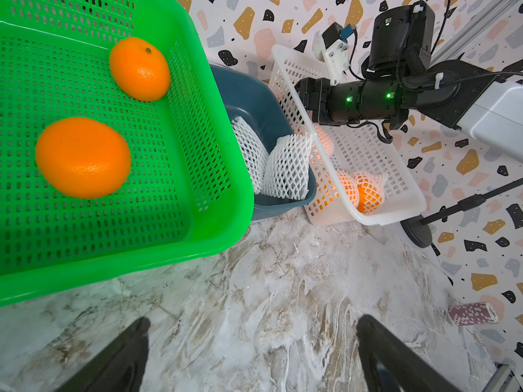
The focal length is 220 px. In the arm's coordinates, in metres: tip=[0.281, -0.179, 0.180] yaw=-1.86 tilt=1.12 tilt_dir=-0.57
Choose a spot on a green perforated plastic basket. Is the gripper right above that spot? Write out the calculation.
Green perforated plastic basket: at (30, 242)
Going straight down, the gripper lands at: (168, 345)
Offset right in the image: about -0.135 m
Offset up in the image: about 0.071 m
Image right, in the arm's axes = (cos(yaw), sin(yaw)) = (cos(-1.86), sin(-1.86)) = (-0.285, -0.958)
Image up, in the arm's axes = (-sin(yaw), cos(yaw)) = (0.958, -0.285)
Move = offset right * image right + offset up * image up = -0.135 * (-0.285, -0.958) + 0.071 * (0.958, -0.285) = (0.106, 0.109) m
Target = tip + move = (0.281, -0.179) + (0.106, 0.109) = (0.387, -0.070) m
Length of the move = sqrt(0.106^2 + 0.109^2) = 0.152 m
Lined up (within 0.02 m)? 0.152 >= 0.02, so no
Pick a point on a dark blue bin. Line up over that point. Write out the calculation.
Dark blue bin: at (250, 101)
Going straight down, the gripper lands at: (168, 345)
Offset right in the image: about 0.066 m
Offset up in the image: about 0.361 m
Image right, in the arm's axes = (cos(yaw), sin(yaw)) = (cos(-1.86), sin(-1.86)) = (-0.285, -0.958)
Image up, in the arm's axes = (-sin(yaw), cos(yaw)) = (0.958, -0.285)
Move = offset right * image right + offset up * image up = 0.066 * (-0.285, -0.958) + 0.361 * (0.958, -0.285) = (0.327, -0.166) m
Target = tip + move = (0.281, -0.179) + (0.327, -0.166) = (0.608, -0.345) m
Length of the move = sqrt(0.327^2 + (-0.166)^2) = 0.367 m
Lined up before the move (within 0.02 m)? 0.367 >= 0.02, so no
